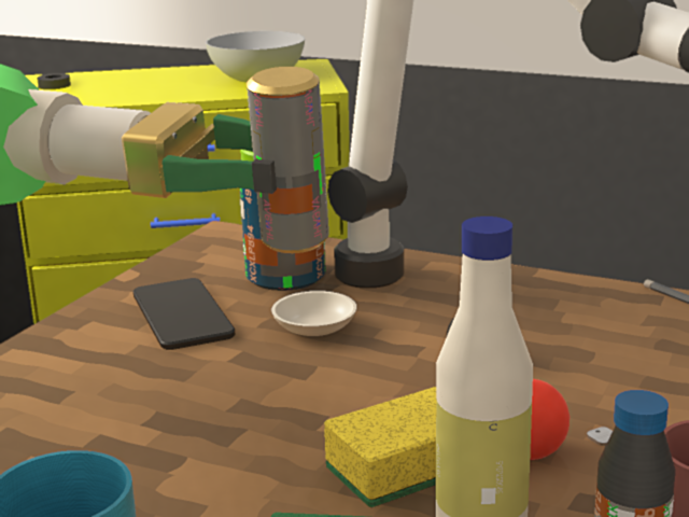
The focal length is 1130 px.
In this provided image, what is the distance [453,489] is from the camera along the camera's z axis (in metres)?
0.718

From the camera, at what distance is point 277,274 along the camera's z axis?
3.835ft

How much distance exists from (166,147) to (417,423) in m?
0.279

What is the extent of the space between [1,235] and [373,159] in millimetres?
630

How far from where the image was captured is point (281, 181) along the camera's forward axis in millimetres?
838

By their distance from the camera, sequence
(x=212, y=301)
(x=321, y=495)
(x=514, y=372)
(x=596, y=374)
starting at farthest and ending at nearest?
(x=212, y=301), (x=596, y=374), (x=321, y=495), (x=514, y=372)

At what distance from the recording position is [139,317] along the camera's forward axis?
3.705 feet

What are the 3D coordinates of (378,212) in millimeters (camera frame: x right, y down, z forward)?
(35, -47, 1166)

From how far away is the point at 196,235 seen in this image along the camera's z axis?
4.413ft

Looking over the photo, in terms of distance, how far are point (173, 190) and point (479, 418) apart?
30.1 centimetres

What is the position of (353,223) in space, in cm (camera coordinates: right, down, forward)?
(0.9, -3.6, 117.4)

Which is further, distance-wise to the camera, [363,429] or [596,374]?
[596,374]

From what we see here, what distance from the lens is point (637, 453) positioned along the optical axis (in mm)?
647

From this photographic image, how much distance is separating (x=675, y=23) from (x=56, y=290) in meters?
1.504

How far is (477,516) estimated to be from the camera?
28.19 inches

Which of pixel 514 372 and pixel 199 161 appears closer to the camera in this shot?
pixel 514 372

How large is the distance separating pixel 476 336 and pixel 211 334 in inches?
17.20

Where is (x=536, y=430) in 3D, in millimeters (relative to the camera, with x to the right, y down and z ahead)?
(141, 126, 831)

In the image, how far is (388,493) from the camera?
0.813m

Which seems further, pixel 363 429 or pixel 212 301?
pixel 212 301

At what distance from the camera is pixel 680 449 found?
757 mm

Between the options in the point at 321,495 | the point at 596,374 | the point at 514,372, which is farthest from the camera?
the point at 596,374

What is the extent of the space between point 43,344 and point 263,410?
259 mm
